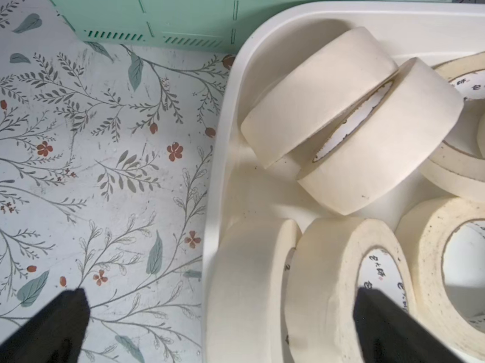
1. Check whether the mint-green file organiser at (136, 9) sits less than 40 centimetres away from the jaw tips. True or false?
True.
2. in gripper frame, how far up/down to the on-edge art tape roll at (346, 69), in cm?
Up by 4.7 centimetres.
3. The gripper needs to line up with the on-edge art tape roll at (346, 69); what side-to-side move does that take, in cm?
Right by 7.6 centimetres.
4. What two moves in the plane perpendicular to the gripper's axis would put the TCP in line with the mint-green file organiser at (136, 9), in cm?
Left by 6.9 centimetres, up by 7.2 centimetres.
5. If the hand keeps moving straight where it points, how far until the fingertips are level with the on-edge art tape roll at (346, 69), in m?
0.106 metres.
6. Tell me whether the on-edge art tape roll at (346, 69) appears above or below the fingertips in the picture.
Above.
